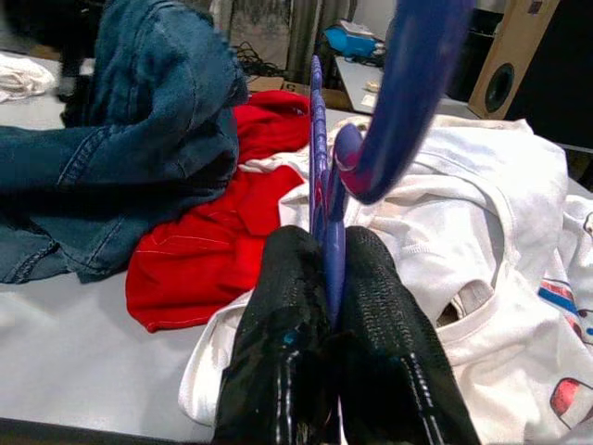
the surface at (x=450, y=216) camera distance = 259 millimeters
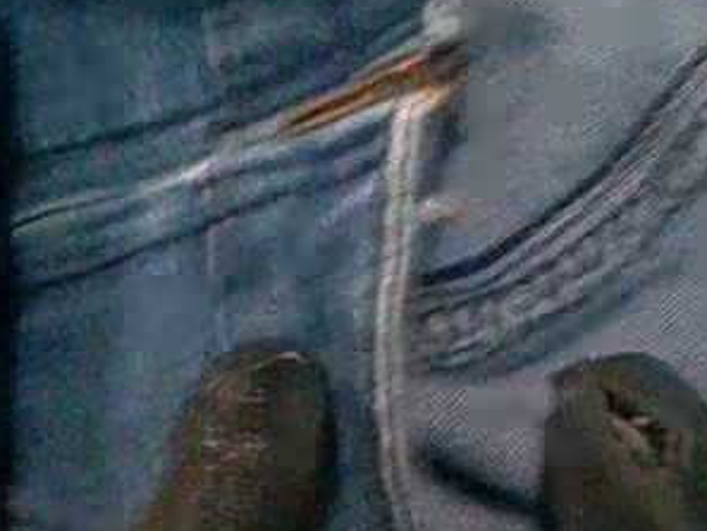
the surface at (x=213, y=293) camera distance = 112 millimeters
